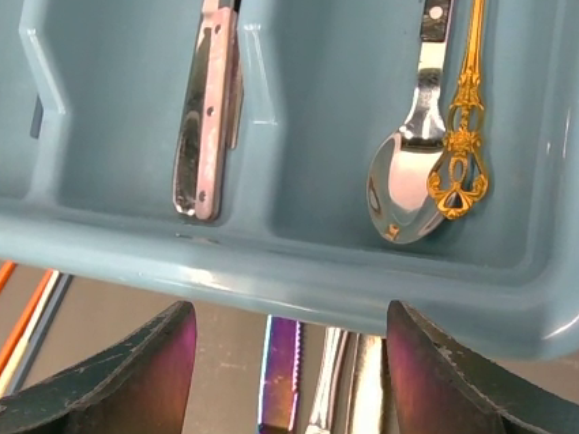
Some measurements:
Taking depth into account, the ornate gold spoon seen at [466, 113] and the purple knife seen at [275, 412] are 0.17 m apart.
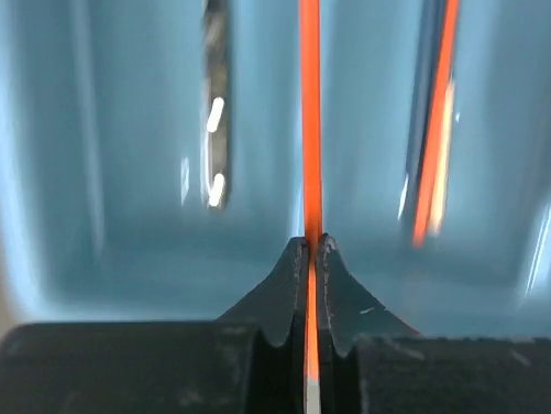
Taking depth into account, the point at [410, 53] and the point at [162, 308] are 0.19 m apart.
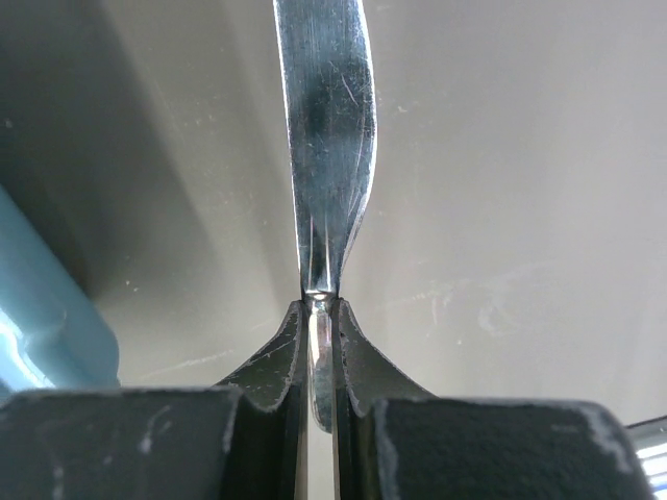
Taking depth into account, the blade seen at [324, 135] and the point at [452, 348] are 0.18 m apart.
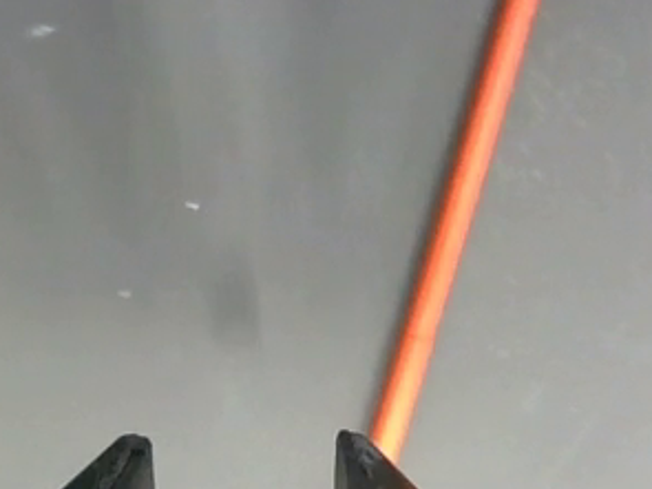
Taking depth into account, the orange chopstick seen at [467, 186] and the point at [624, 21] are 0.04 m apart.
